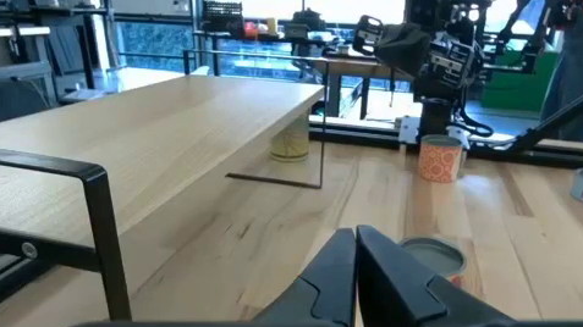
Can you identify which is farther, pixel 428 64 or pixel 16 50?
pixel 16 50

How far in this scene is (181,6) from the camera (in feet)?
12.84

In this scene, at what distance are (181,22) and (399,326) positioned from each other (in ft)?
13.99

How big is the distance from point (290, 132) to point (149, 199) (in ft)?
1.51

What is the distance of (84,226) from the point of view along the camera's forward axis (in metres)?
0.18

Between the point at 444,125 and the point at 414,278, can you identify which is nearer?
the point at 414,278

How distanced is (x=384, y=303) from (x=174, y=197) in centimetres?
15.1

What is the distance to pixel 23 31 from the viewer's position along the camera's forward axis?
326.5 centimetres

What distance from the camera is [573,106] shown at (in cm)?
63.4

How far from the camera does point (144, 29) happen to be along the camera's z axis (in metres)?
4.06

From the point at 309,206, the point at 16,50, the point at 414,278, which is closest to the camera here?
the point at 414,278

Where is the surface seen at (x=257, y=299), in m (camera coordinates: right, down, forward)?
(-0.030, 0.120, 0.349)

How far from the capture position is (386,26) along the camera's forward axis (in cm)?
56.8

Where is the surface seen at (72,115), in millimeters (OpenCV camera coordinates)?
(-185, -41, 348)

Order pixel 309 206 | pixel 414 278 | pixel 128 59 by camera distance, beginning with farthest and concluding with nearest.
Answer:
pixel 128 59
pixel 309 206
pixel 414 278

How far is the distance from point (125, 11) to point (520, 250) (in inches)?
173.00

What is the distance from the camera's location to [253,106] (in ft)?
1.28

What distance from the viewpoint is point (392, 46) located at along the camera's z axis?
520 mm

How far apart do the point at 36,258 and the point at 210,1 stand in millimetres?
4009

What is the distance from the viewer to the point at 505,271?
1.273 feet

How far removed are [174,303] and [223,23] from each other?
12.541 ft

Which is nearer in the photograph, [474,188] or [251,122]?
[251,122]

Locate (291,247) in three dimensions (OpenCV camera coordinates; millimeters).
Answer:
(1, 91, 428)
